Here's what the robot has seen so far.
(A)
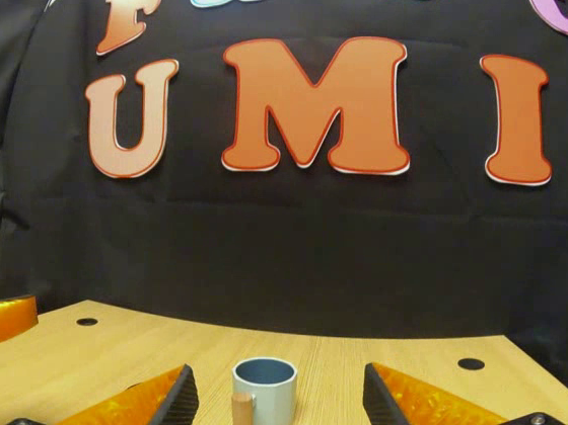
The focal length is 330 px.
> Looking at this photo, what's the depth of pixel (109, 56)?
Looks like 69.3 cm.
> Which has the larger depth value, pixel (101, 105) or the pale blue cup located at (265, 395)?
Pixel (101, 105) sits farther back.
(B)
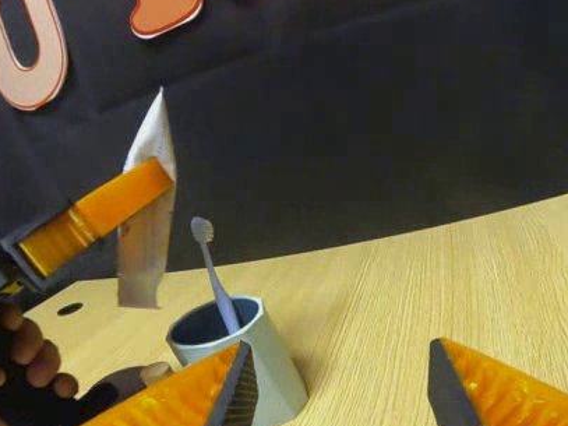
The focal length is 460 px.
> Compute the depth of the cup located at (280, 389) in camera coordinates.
Approximately 30.5 cm.
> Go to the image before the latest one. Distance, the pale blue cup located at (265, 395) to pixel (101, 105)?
approx 80.5 cm
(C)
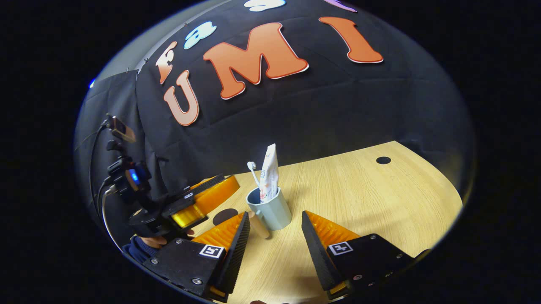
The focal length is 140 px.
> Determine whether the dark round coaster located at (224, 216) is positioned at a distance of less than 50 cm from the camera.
Yes
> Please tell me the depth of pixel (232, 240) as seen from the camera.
About 8.5 cm from the camera.
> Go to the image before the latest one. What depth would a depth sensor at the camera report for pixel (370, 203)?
Roughly 58.9 cm.
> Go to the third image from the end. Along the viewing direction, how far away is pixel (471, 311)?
It's roughly 56.7 cm from the lens.
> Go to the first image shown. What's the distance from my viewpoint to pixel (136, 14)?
I'd say 66.4 cm.
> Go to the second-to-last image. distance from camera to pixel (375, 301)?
That's 44.7 cm.
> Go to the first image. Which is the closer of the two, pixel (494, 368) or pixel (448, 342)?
Pixel (494, 368) is the nearer one.
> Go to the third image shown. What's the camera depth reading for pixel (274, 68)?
Pixel (274, 68) sits about 38.0 cm away.
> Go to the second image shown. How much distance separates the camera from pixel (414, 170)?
Approximately 54.4 cm.
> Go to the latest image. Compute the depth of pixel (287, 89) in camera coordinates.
Maybe 42.1 cm.
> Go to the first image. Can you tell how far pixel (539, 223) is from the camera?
It's 50.9 cm away.
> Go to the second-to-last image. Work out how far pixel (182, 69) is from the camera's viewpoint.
It's 56.2 cm away.
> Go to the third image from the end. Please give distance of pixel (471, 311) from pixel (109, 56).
Around 112.3 cm.
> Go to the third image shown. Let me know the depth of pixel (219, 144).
About 64.5 cm.
